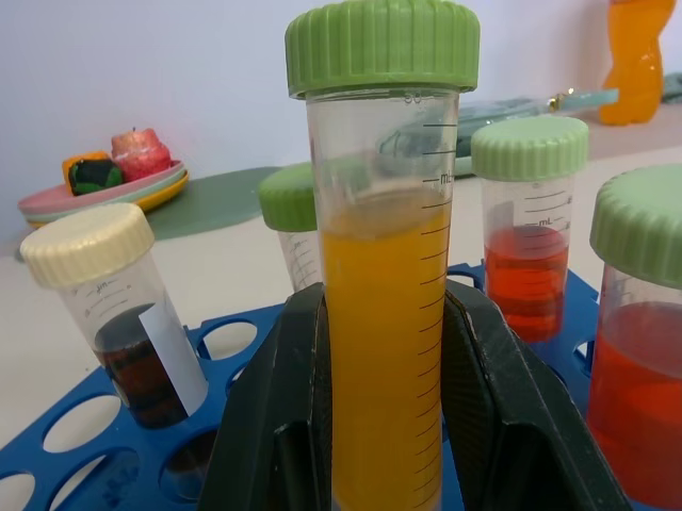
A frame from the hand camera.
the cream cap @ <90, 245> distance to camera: 12.2 centimetres
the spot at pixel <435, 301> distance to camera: 7.9 centimetres
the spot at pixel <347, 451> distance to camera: 8.9 centimetres
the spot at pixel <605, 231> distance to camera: 8.6 centimetres
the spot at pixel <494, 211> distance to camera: 13.9 centimetres
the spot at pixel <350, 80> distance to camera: 6.5 centimetres
